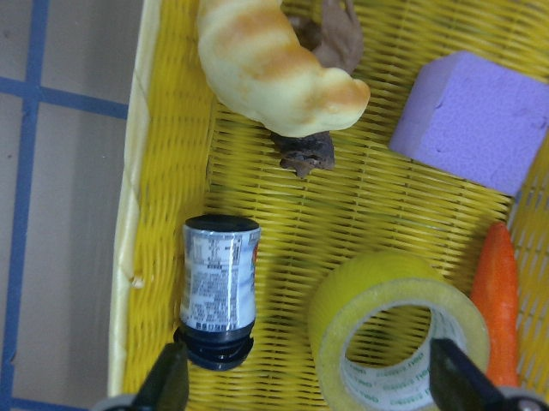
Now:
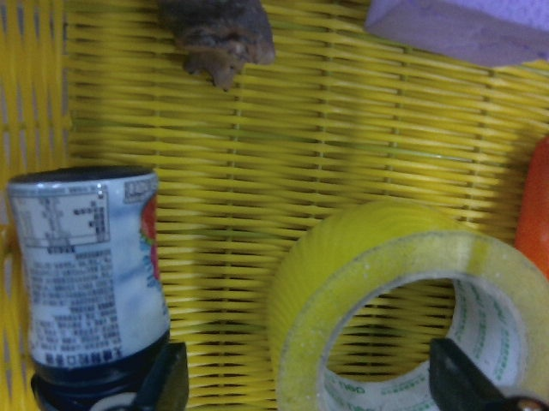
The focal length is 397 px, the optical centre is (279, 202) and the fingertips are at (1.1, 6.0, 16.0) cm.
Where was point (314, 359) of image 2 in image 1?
[340, 343]
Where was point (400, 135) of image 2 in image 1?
[404, 211]
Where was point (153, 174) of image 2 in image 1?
[259, 227]
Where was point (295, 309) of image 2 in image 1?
[330, 313]
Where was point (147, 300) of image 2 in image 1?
[249, 298]
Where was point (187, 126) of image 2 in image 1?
[275, 194]
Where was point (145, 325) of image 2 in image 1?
[248, 312]
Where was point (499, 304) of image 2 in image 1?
[452, 324]
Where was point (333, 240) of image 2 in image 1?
[356, 274]
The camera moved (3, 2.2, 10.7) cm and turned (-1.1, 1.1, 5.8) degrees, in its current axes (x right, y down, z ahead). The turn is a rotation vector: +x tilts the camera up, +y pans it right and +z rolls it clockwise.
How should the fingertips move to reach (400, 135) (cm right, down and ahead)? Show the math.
In image 1: (404, 211)
Lens distortion: small
Corrected for the turn = (404, 211) rotated by (1.1, -1.1, -5.8) degrees = (396, 191)
Parallax in y = 191 − 135 = 56 px
Pixels from centre = 191 − 202 = -11 px
Depth = (focal length × move down − pixels from centre × move ahead) ÷ parallax = (397 × 2.2 − (-11) × 10.7) ÷ 56 = (873.4 − (-117.7)) ÷ 56 = 991.1 ÷ 56 = 17.7 cm
Right of the camera = (x − centre x) × depth ÷ focal length = (400 − 279) × 17.7 ÷ 397 = 5.4 cm
Down from the camera = (y − centre y) × depth ÷ focal length = (135 − 202) × 17.7 ÷ 397 = -3.0 cm
From the fingertips = (right, down, depth) − fingertips = (5.4, -3.0, 17.7) − (1.1, 6.0, 16.0) = (4.3, -9.0, 1.7) cm
Between the fingers? no
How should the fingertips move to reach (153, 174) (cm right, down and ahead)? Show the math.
In image 1: (259, 227)
Lens distortion: small
Corrected for the turn = (259, 227) rotated by (1.1, -1.1, -5.8) degrees = (254, 222)
Parallax in x = 254 − 153 = 101 px
Pixels from centre = 254 − 279 = -25 px
Depth = (focal length × move right − pixels from centre × move ahead) ÷ parallax = (397 × 3 − (-25) × 10.7) ÷ 101 = (1191 − (-267.5)) ÷ 101 = 1458.5 ÷ 101 = 14.4 cm
Right of the camera = (x − centre x) × depth ÷ focal length = (153 − 279) × 14.4 ÷ 397 = -4.6 cm
Down from the camera = (y − centre y) × depth ÷ focal length = (174 − 202) × 14.4 ÷ 397 = -1.0 cm
From the fingertips = (right, down, depth) − fingertips = (-4.6, -1.0, 14.4) − (1.1, 6.0, 16.0) = (-5.7, -7.0, -1.6) cm
Between the fingers? no
